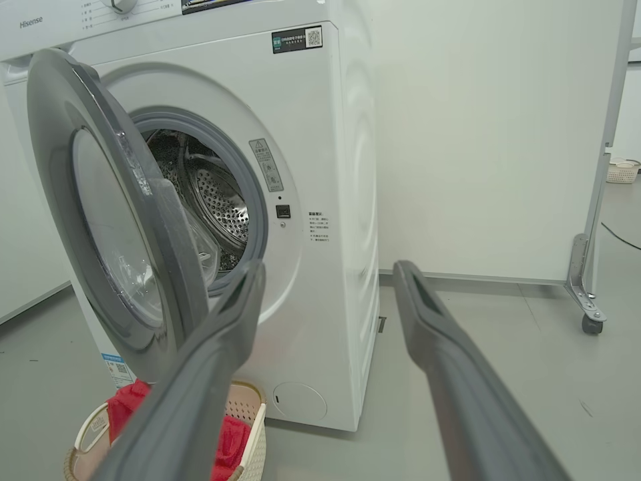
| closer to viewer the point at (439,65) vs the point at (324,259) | The point at (324,259) |
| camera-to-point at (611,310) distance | 100.0cm |
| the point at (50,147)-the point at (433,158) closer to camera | The point at (50,147) |
